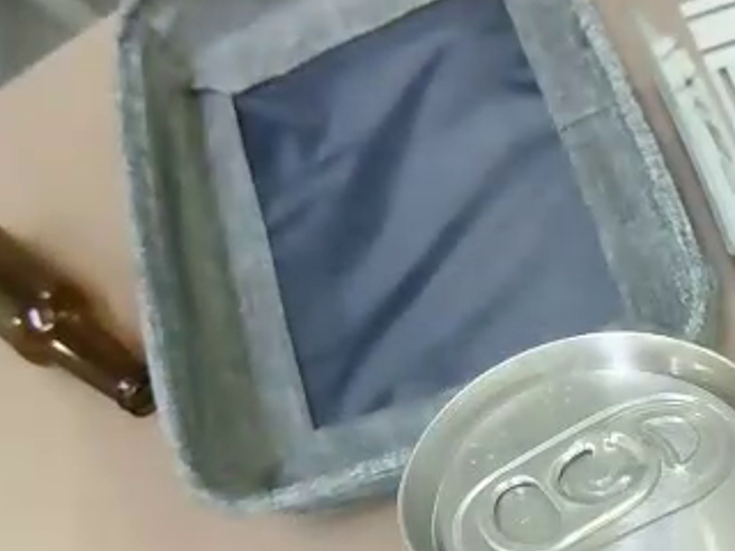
[request] Find the depth of the spot at pixel (3, 441). (Unit: cm)
[reply] Approximately 49.4 centimetres
[request] From where this photo was taken, how far away is the spot at pixel (237, 90) in cm?
[reply] Approximately 48.2 centimetres
[request] Find the distance between the spot at pixel (157, 529) and the camera. (Unit: cm)
[reply] Approximately 43.1 centimetres
[request] Which is nearer to us in this shot, the spot at pixel (8, 19) or the spot at pixel (187, 237)?
[reply] The spot at pixel (187, 237)
[request] Compute the depth of the spot at pixel (60, 354) in camera coordinates. (Unit: cm)
[reply] Approximately 45.1 centimetres
[request] The spot at pixel (306, 19) is how far from the camera in cm?
[reply] Approximately 47.0 centimetres
